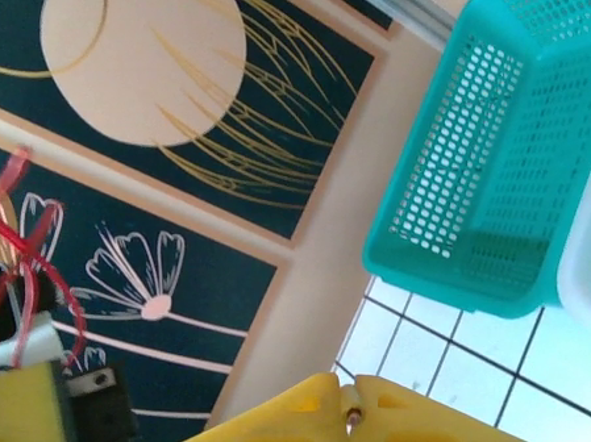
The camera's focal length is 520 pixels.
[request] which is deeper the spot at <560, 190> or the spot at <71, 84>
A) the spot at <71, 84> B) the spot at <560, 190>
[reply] A)
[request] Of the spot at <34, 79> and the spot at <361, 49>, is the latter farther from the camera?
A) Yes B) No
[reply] A)
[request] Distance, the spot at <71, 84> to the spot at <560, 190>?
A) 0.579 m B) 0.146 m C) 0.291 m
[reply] A)
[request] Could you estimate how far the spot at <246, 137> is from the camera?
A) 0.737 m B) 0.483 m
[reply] A)
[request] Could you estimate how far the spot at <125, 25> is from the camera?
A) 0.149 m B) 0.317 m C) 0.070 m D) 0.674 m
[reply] D)
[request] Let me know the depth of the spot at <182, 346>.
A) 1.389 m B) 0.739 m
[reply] B)
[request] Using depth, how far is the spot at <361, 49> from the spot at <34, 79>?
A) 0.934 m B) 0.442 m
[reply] B)
